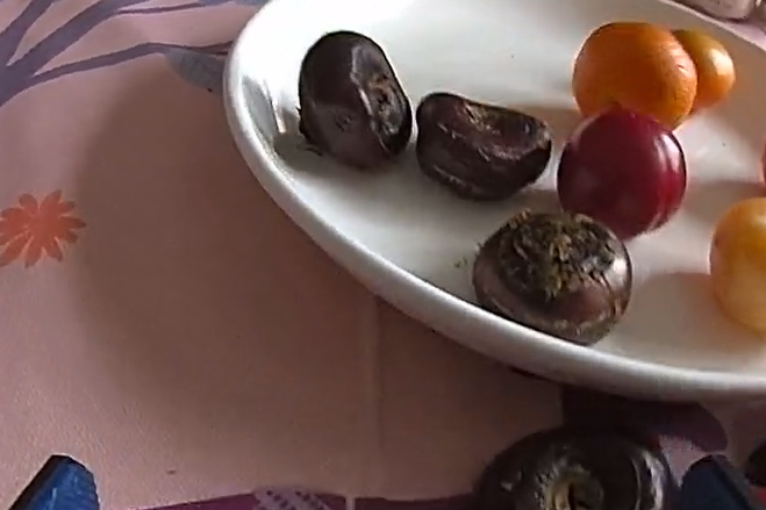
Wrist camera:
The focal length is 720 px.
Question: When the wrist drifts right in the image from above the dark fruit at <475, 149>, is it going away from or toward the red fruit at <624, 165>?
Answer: toward

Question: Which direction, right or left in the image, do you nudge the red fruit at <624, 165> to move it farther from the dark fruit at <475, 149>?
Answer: right

